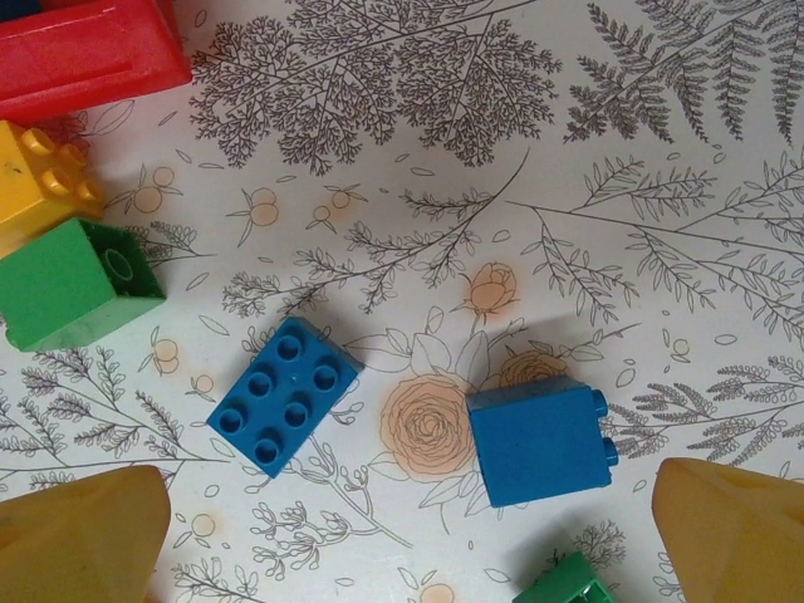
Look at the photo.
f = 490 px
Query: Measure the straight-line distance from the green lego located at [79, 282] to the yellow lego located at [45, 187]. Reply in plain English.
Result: 3.6 cm
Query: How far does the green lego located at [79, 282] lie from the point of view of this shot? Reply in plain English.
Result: That's 16.1 cm.
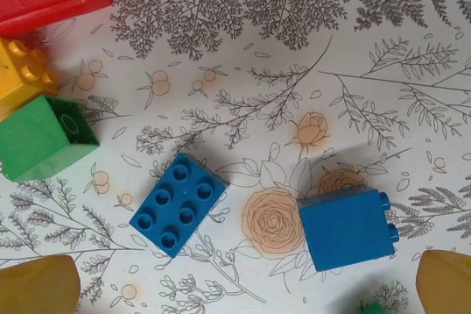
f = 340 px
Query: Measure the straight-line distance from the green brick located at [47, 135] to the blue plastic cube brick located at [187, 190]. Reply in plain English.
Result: 7.8 cm
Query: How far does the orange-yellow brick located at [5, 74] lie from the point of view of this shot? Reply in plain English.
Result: That's 18.1 cm.
